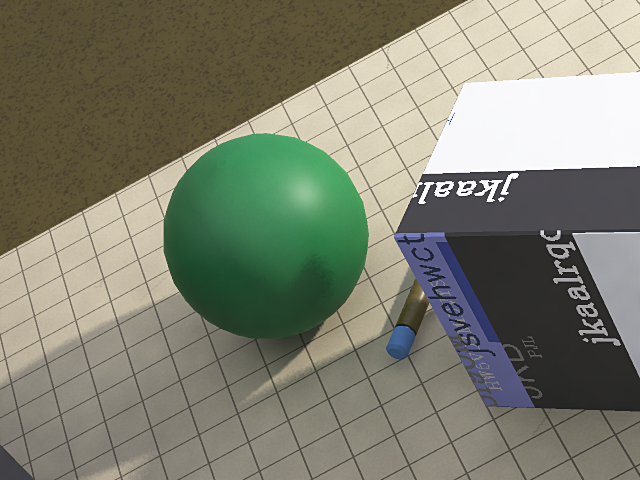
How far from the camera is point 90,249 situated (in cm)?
75.7

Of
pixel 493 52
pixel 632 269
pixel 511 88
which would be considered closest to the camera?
pixel 632 269

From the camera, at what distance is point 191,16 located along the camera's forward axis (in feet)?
7.858

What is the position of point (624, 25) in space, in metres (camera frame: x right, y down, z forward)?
(0.108, -0.076, 0.720)

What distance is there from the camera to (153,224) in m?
0.752

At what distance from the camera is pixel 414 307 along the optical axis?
650 mm

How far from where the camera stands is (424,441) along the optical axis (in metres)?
0.616

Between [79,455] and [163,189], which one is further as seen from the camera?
[163,189]

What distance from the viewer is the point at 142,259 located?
74.0cm

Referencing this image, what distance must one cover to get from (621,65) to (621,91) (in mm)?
136

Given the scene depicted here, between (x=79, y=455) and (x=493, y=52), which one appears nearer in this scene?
(x=79, y=455)

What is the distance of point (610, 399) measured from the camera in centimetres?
58.9

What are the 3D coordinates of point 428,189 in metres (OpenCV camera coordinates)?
(0.031, -0.014, 0.576)

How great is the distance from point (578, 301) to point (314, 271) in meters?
0.106

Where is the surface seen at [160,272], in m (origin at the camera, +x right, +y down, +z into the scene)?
(-0.058, 0.012, 0.730)

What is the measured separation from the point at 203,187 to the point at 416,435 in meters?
0.103

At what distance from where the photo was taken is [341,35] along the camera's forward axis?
2.238m

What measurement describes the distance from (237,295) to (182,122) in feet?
5.321

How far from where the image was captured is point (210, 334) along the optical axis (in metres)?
0.694

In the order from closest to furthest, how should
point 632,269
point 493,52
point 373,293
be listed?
point 632,269 → point 373,293 → point 493,52

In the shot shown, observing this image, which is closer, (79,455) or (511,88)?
(511,88)

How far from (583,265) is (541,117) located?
5.2 cm
